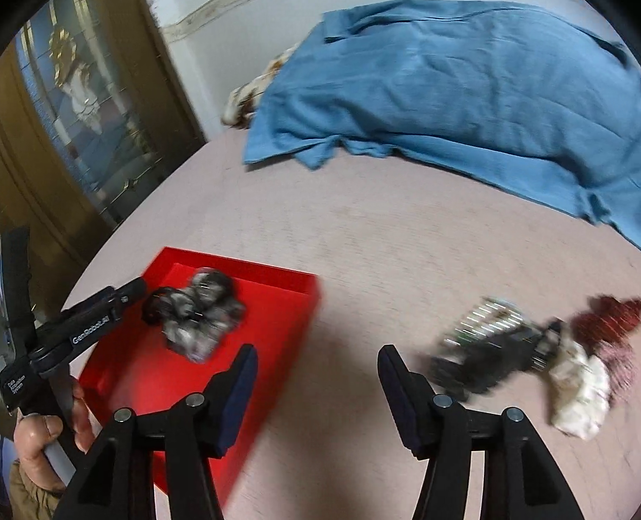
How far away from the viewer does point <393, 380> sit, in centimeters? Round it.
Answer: 9 centimeters
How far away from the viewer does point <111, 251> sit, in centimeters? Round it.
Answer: 45 centimeters
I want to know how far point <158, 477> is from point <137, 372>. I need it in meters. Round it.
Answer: 0.13 meters
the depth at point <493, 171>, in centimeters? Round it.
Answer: 34 centimeters
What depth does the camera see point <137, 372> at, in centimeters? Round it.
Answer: 22 centimeters
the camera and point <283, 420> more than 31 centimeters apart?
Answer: Nope
